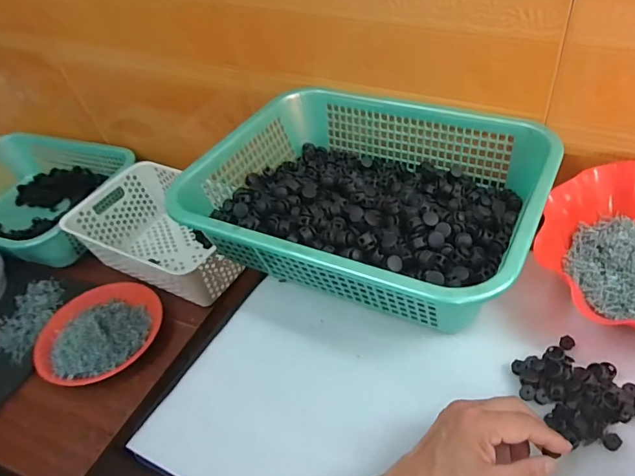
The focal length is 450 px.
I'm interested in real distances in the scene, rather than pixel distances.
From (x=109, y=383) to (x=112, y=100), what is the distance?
64.8 cm

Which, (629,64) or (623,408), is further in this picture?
(629,64)

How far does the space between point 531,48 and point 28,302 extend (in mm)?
931

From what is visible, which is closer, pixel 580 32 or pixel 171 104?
pixel 580 32

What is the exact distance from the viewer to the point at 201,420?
447 mm

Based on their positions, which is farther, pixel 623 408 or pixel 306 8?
pixel 306 8

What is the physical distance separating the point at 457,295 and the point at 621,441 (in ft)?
0.61

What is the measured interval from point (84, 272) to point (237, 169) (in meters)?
0.52

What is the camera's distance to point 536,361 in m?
0.39

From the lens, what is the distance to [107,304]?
85.8cm

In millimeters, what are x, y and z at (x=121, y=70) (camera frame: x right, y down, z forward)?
(-407, -353, 1086)

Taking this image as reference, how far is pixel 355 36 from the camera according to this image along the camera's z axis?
0.62 m

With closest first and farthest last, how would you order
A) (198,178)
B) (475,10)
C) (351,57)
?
1. (475,10)
2. (198,178)
3. (351,57)

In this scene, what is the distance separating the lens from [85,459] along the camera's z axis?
0.67 metres

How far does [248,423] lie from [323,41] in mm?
500

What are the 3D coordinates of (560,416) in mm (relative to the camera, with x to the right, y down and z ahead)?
(214, 157, 355)

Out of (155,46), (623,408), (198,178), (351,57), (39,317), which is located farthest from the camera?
(155,46)

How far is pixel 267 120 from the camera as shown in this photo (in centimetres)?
65.0

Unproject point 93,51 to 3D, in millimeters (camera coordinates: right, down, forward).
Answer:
(-449, -379, 1061)

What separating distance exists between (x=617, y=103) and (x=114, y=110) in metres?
1.03

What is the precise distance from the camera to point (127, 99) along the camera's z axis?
3.681ft

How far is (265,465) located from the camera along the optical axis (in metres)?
0.42

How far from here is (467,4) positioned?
497mm
